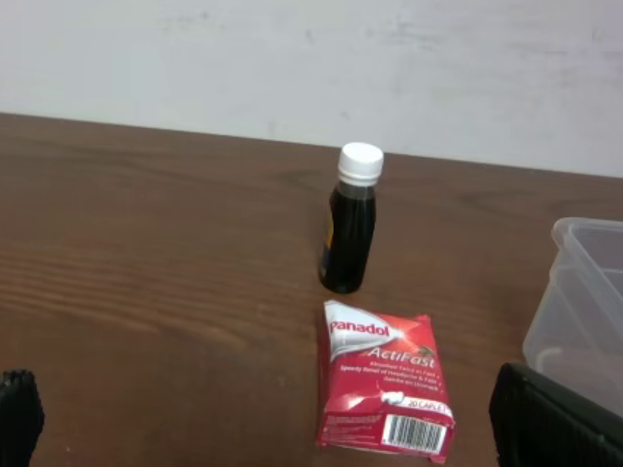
Q1. Find the real distance, not the image one, between the spot at pixel (251, 191) and the spot at pixel (160, 337). Report lengths in inches.
A1. 8.5 inches

Q2. need distance the spot at pixel (556, 38) to the spot at pixel (169, 80)
Report lengths in inches.
A2. 16.8 inches

Q3. I want to know how far the spot at pixel (160, 337) is from the camera. Report lengths in inches.
A3. 12.5 inches

Q4. Distance of the spot at pixel (112, 209) relative to the spot at pixel (360, 331), in inches?
A4. 10.9 inches

